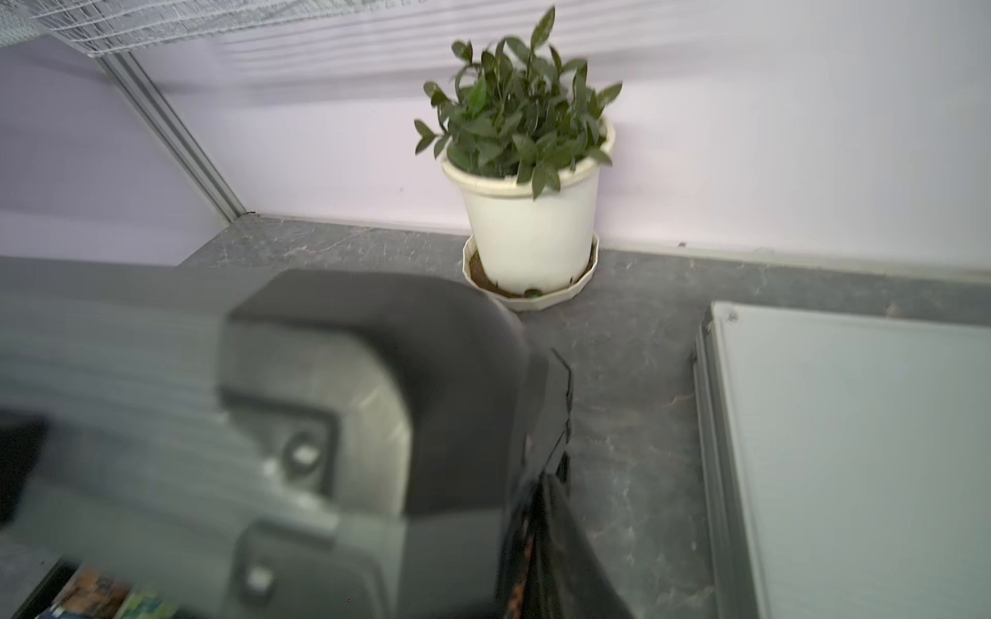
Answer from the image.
[request] lateral/vertical alignment correction for the potted plant
A. right: 1.8 centimetres; up: 7.5 centimetres
B. right: 1.8 centimetres; down: 7.5 centimetres
[reply] A.
[request] How far is it, along the gripper's heading, from the fingertips to the potted plant?
A. 4.7 centimetres
B. 20.7 centimetres
C. 43.6 centimetres
D. 9.9 centimetres
[reply] B.
